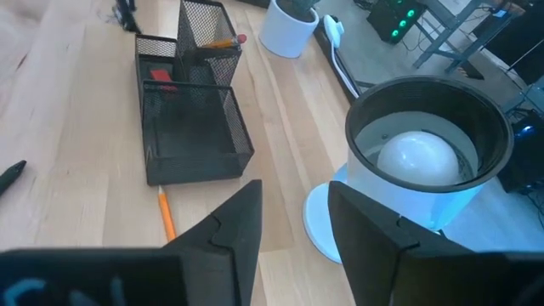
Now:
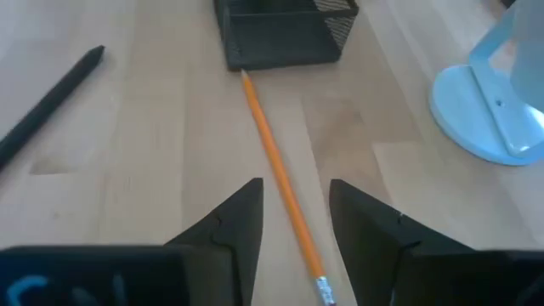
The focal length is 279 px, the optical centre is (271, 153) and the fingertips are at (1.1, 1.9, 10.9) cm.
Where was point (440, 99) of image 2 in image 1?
[310, 213]
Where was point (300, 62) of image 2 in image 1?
[209, 179]
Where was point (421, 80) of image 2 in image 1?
[300, 194]
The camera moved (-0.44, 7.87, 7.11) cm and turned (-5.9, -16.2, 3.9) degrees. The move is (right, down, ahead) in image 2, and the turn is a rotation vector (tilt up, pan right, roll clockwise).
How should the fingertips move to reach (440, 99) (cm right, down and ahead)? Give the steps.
Same point in image 1: (310, 213)
Lens distortion: small
Corrected for the turn = (310, 213) rotated by (5.9, 16.2, -3.9) degrees = (398, 181)
Disparity in y = 181 - 99 = 82 px
Pixels from centre = 181 - 153 = 28 px
Depth = (focal length * move down - pixels from centre * move ahead) / disparity = (279 * 7.87 - 28 * 7.11) / 82 = (2195.73 - 199.08) / 82 = 1996.65 / 82 = 24.3 cm
Right of the camera ≈ 14.9 cm
Down from the camera ≈ -4.8 cm
From the fingertips = (right, down, depth) - fingertips = (14.9, -4.8, 24.3) - (1.1, 1.9, 10.9) = (13.8, -6.7, 13.4) cm
Between the fingers? no
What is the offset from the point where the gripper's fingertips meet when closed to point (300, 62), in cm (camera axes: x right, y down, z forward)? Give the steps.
Same point in image 1: (209, 179)
Lens distortion: small
Corrected for the turn = (209, 179) rotated by (5.9, 16.2, -3.9) degrees = (290, 151)
Disparity in y = 151 - 62 = 89 px
Pixels from centre = 151 - 153 = -2 px
Depth = (focal length * move down - pixels from centre * move ahead) / disparity = (279 * 7.87 - (-2) * 7.11) / 89 = (2195.73 - (-14.22)) / 89 = 2209.95 / 89 = 24.8 cm
Right of the camera = (x - centre x) * depth / focal length = (300 - 271) * 24.8 / 279 = 2.6 cm
Down from the camera = (y - centre y) * depth / focal length = (62 - 153) * 24.8 / 279 = -8.1 cm
From the fingertips = (right, down, depth) - fingertips = (2.6, -8.1, 24.8) - (1.1, 1.9, 10.9) = (1.5, -10.0, 13.9) cm
Between the fingers? no
